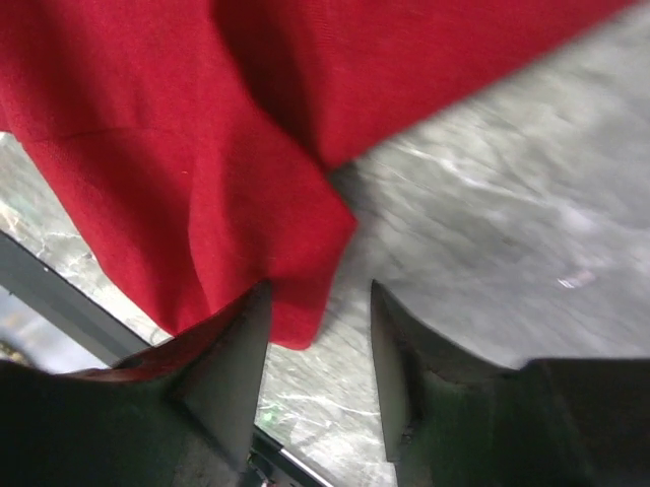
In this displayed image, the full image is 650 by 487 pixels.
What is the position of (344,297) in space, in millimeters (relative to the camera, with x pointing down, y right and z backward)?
(23, 5, -165)

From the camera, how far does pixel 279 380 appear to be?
0.245m

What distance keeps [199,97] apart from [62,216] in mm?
185

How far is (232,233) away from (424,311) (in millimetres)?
75

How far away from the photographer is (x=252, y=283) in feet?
0.475

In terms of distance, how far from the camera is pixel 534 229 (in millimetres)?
109

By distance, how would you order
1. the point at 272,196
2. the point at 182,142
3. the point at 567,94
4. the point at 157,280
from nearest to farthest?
the point at 567,94
the point at 272,196
the point at 182,142
the point at 157,280

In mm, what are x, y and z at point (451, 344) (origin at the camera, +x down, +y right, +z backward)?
(23, 26, -89)

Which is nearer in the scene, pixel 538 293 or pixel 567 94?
pixel 567 94

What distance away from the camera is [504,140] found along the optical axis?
0.098 metres

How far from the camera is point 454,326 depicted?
14.7cm

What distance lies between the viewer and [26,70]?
127mm

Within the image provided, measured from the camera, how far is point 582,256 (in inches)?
4.24

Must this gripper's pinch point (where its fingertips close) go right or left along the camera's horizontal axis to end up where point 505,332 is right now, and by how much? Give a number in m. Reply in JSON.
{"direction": "right", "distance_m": 0.065}

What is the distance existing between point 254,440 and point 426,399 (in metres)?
0.316

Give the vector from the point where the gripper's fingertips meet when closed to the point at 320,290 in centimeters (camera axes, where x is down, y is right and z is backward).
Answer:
(0.0, 0.1, 0.2)

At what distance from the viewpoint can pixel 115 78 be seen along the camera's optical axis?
13.2cm

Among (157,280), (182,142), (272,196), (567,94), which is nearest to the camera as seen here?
(567,94)

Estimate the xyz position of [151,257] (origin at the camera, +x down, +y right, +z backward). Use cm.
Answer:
(0.6, -7.4, -16.2)

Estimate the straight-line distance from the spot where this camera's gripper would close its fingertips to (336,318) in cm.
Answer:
3.2

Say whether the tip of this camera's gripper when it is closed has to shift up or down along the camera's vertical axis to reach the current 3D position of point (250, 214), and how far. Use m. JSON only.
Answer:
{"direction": "up", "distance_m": 0.027}

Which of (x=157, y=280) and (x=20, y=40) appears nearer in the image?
(x=20, y=40)

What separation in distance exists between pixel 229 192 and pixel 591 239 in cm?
10.1

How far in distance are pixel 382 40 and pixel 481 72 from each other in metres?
0.023

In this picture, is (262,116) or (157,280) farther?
(157,280)

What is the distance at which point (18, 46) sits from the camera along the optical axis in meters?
0.125

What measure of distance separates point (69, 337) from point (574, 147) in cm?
45.7
